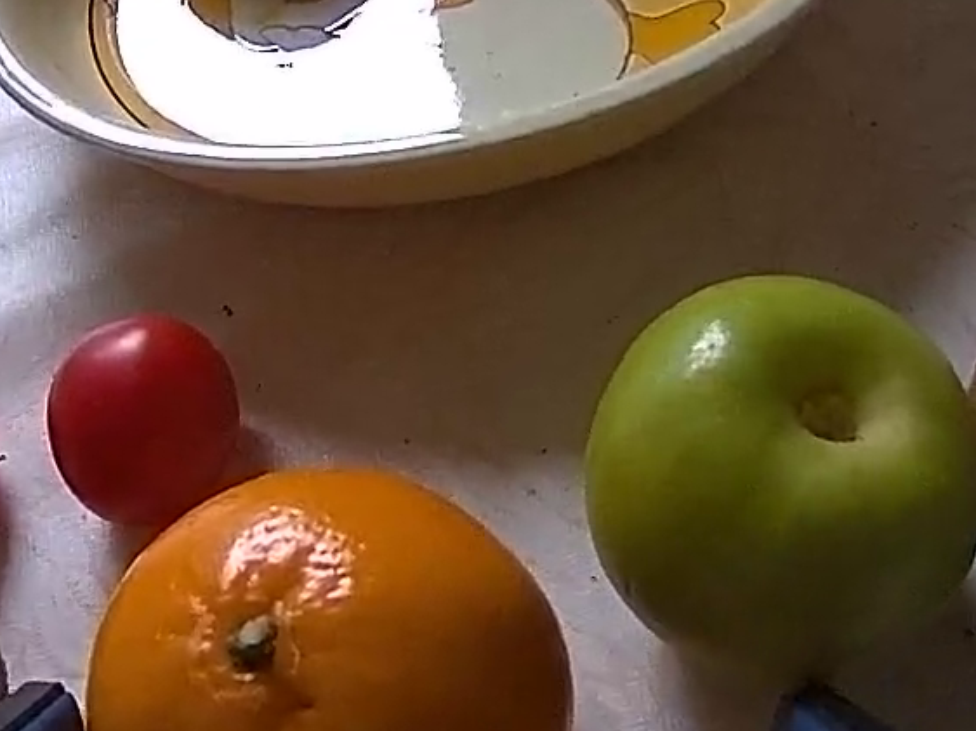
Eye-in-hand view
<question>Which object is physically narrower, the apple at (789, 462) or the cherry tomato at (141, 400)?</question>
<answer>The cherry tomato.</answer>
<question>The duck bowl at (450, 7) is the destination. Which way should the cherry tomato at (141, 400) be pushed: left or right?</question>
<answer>Right.</answer>
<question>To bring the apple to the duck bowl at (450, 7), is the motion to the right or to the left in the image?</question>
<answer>Left.</answer>
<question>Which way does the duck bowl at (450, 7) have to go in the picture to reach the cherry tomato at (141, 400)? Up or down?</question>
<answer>Down.</answer>
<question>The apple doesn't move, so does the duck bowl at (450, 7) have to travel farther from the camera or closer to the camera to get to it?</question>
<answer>Closer.</answer>
